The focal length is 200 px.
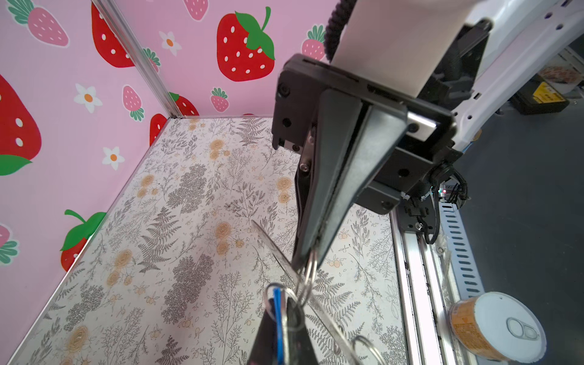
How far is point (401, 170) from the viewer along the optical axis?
13.0cm

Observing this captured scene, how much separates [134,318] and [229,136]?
483mm

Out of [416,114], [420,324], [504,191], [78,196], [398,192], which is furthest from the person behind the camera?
[78,196]

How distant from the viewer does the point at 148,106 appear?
0.698 m

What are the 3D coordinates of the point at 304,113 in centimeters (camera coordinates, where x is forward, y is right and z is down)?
(12.5, 1.3, -4.4)

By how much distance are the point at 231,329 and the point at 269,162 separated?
0.369 m

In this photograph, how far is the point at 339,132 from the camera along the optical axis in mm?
95

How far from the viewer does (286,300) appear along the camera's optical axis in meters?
0.090

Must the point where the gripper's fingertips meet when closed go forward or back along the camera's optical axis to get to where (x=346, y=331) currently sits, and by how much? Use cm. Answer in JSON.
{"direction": "forward", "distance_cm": 25.1}

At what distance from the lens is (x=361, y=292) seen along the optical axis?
37.2 cm

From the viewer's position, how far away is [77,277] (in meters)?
0.465

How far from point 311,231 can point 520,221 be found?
1.792 feet

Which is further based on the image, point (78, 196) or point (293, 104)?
point (78, 196)

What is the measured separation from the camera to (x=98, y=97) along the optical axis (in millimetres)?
547

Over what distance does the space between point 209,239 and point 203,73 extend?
0.506m

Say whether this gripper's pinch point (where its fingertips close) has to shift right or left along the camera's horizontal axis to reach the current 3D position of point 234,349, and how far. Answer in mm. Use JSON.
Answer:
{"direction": "left", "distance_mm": 83}

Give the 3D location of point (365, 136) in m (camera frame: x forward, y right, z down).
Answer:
(0.095, 0.038, -0.024)

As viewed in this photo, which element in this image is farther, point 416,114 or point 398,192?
point 398,192

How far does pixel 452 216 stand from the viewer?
16.48 inches

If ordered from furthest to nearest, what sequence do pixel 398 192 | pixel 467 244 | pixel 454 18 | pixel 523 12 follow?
1. pixel 467 244
2. pixel 523 12
3. pixel 398 192
4. pixel 454 18

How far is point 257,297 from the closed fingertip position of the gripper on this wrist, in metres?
0.332

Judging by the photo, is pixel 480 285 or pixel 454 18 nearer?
pixel 454 18

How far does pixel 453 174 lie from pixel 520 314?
0.887 ft

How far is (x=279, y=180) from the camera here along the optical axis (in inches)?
20.86

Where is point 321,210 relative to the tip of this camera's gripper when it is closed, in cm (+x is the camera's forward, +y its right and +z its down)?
(-0.9, 1.7, -4.4)

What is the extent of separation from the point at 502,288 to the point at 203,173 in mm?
673

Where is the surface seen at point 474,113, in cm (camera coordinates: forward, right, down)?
(29.8, 27.9, -10.7)
